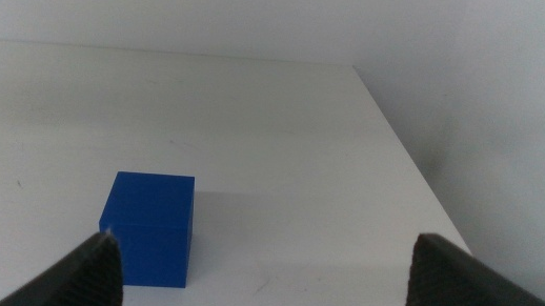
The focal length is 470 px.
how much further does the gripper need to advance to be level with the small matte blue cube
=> 0.147m
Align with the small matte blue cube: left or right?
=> Left
